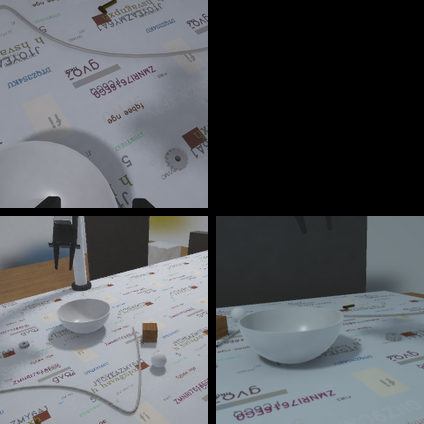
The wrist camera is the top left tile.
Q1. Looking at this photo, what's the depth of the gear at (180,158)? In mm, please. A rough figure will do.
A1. 329 mm, roughly.

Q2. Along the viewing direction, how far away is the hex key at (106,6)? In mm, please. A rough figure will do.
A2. 450 mm or so.

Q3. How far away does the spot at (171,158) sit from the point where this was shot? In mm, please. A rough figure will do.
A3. Depth: 325 mm.

